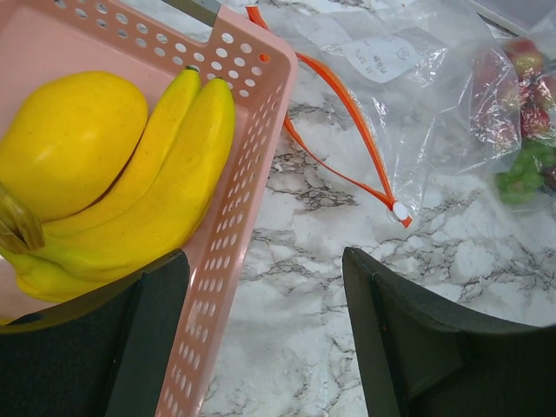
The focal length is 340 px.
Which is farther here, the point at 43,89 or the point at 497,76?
the point at 497,76

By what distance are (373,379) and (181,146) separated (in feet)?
0.60

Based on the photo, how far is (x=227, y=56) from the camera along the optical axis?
259mm

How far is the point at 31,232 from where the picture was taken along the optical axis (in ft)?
0.48

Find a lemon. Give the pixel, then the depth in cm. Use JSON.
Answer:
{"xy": [65, 140], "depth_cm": 19.7}

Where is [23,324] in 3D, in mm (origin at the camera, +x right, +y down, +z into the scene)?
(-53, 23, 69)

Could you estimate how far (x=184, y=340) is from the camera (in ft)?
0.76

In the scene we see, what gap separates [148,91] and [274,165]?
0.405 ft

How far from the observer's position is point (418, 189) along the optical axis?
0.39 metres

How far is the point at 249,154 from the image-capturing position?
0.26 metres

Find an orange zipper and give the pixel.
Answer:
(359, 118)

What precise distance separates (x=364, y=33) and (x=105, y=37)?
28.5cm

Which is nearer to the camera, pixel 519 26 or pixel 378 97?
pixel 378 97

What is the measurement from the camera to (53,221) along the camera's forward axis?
206 mm

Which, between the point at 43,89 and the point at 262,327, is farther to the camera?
the point at 262,327

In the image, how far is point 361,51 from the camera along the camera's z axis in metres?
0.40

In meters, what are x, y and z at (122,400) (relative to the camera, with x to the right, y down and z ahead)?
(-0.041, 0.048, 0.086)

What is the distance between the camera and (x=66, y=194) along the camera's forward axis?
202mm

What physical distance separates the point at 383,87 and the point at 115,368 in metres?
0.40

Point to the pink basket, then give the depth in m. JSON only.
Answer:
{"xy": [253, 130], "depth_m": 0.278}
